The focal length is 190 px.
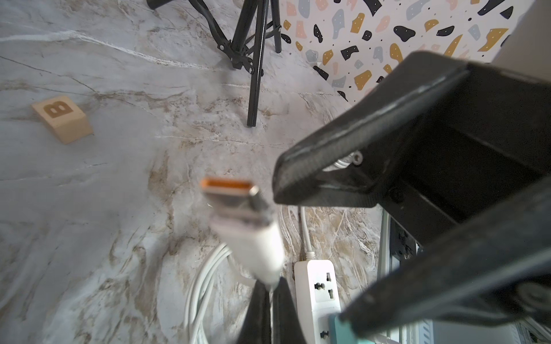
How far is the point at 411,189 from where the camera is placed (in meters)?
0.10

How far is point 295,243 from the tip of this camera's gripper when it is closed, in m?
0.21

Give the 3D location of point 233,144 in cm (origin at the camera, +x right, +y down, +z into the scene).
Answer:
(-6.3, -5.3, 31.5)

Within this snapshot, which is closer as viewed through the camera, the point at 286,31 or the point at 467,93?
the point at 467,93

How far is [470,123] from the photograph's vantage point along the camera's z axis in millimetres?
72

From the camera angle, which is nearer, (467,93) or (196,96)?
(467,93)

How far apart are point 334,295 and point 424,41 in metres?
0.59

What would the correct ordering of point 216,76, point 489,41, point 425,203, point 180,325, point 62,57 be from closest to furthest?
point 425,203 → point 180,325 → point 62,57 → point 216,76 → point 489,41

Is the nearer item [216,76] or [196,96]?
[196,96]

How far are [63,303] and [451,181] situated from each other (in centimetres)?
28.8

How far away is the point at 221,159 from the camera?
0.29 meters

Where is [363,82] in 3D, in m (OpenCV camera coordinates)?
(0.279, -0.274, 0.589)

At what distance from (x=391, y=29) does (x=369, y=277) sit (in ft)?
1.81

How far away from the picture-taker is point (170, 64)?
317 mm

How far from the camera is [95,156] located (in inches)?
8.58

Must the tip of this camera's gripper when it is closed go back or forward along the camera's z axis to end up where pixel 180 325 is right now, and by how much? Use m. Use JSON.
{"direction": "forward", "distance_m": 0.101}

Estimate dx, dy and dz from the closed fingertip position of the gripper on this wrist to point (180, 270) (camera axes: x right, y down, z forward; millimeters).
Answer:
(-102, 44, 119)

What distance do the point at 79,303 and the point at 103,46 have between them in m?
0.30

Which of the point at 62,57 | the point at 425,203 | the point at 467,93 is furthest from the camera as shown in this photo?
the point at 62,57

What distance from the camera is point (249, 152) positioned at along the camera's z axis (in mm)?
324

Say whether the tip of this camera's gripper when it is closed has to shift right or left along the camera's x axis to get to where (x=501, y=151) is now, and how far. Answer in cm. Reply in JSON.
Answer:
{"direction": "right", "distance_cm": 7.9}

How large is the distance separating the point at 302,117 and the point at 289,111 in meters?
0.03

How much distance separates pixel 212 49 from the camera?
381 millimetres

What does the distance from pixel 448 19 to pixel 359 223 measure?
0.48 meters

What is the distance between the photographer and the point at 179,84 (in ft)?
1.02

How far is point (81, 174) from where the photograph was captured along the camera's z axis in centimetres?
20.6

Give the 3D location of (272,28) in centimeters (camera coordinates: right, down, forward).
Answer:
(0.1, -29.9, 41.1)
